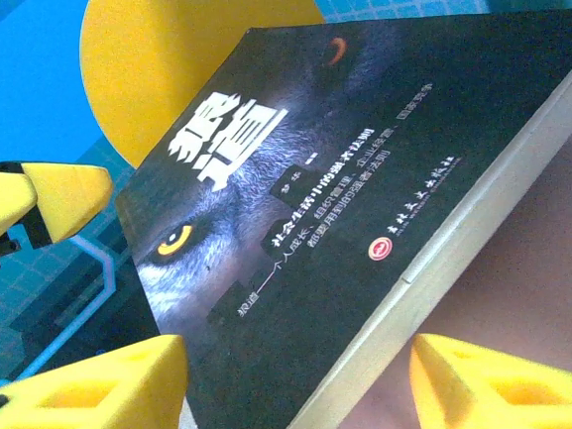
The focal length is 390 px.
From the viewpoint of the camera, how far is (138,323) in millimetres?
773

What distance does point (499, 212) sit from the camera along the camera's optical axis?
0.092 meters

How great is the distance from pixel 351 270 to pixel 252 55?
0.175m

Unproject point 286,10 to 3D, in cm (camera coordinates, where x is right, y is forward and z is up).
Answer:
(0.0, 31.0, 16.5)

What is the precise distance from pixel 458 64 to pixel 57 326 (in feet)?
2.572

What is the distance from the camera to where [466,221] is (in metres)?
0.086

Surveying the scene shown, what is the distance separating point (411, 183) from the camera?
97 millimetres

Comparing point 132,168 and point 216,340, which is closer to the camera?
point 216,340

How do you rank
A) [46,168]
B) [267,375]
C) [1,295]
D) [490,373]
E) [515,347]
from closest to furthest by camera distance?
[490,373], [267,375], [46,168], [515,347], [1,295]

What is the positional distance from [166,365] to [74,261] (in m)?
0.686

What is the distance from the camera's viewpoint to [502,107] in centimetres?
9.3

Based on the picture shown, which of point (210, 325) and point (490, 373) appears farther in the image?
point (210, 325)

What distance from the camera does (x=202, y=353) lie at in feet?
0.366

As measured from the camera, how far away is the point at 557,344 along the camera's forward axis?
0.296 metres

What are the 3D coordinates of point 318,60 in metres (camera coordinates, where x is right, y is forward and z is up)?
(0.014, 0.169, 0.067)

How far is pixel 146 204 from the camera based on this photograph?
0.202 metres

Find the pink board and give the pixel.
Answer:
[549, 266]

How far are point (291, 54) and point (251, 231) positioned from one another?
4.17 inches
